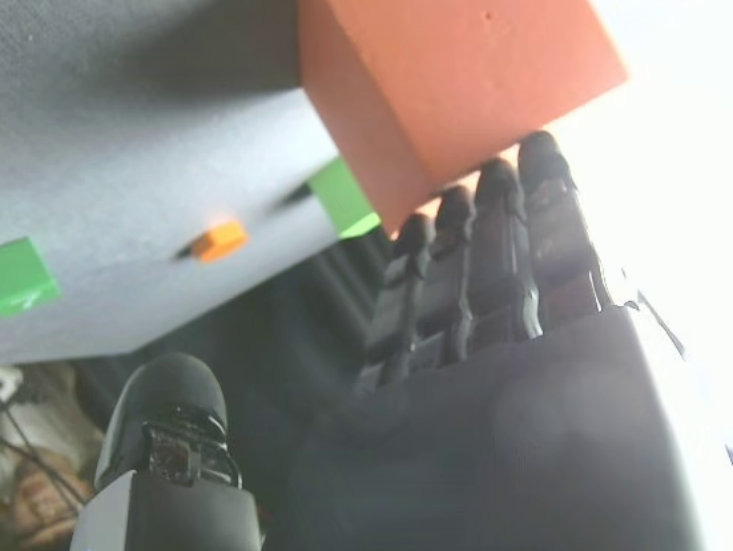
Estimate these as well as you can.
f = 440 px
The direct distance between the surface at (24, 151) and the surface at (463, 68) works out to 184 millimeters.
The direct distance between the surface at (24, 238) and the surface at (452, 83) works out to 244 millimeters.
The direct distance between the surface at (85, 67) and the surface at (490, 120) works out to 153 millimeters.
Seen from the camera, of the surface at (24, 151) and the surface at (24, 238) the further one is the surface at (24, 238).
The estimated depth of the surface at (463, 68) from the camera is 170 millimeters.
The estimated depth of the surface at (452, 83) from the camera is 169 millimeters.
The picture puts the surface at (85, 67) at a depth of 174 millimeters.
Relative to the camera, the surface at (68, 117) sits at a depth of 192 millimeters.
